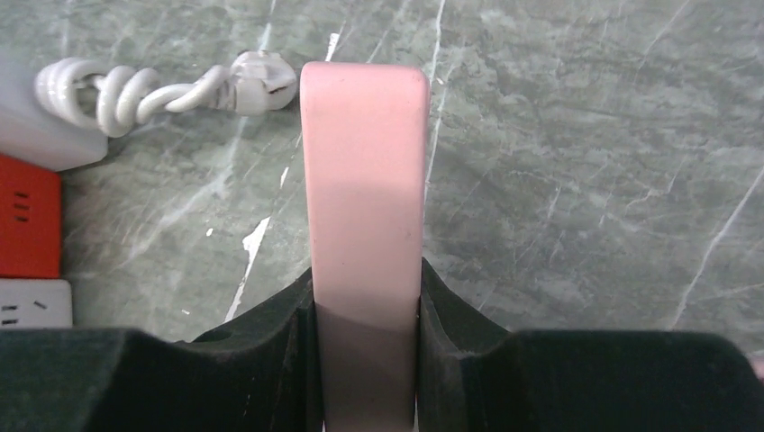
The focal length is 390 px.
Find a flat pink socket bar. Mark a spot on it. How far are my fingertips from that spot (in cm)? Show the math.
Where the fingertips would meet: pixel (373, 263), depth ≈ 14.9 cm
Flat pink socket bar: pixel (364, 154), depth ≈ 8.5 cm
Forward = object depth - fingertip depth = 8.5 - 14.9 = -6.4 cm
Right of the fingertips ≈ 0.0 cm
Down from the fingertips ≈ -3.2 cm
Distance = √(forward² + right² + down²) = √((-6.4)² + 0.0² + (-3.2)²) = 7.2 cm
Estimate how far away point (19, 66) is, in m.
0.18
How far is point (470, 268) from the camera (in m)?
0.20
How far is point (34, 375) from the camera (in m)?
0.03
